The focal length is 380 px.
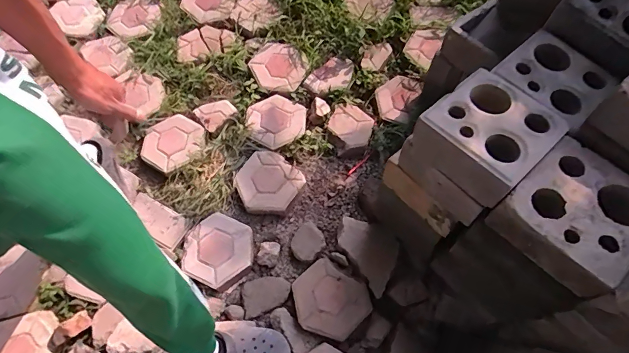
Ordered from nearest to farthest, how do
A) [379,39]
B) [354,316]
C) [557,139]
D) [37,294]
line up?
[557,139]
[354,316]
[37,294]
[379,39]

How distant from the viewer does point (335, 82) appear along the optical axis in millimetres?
1304

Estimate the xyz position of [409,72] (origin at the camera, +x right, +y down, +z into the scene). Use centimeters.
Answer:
(33.4, -36.9, 132.6)

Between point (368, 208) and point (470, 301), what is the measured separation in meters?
0.352

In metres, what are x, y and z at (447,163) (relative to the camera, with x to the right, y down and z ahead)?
(0.246, -0.023, 0.698)

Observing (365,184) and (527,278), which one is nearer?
(527,278)

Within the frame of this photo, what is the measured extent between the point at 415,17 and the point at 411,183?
33.73 inches

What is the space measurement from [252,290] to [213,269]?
0.406 feet

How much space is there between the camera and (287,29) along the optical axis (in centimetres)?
133.9

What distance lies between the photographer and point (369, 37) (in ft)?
4.259

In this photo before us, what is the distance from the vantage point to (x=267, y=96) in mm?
1287

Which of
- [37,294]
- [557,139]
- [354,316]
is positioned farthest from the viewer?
[37,294]

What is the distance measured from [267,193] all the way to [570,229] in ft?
2.497

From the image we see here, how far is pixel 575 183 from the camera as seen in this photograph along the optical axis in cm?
64.4

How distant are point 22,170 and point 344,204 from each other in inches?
33.64

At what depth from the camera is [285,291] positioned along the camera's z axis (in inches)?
40.84

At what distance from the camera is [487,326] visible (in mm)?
901

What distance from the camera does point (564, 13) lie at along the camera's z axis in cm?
76.6

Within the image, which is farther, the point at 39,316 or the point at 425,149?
the point at 39,316

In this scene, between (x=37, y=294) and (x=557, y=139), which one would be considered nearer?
(x=557, y=139)

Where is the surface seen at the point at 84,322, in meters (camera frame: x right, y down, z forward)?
(-0.628, 0.399, 1.032)

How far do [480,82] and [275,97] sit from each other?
71.8 cm

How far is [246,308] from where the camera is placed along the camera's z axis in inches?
40.87
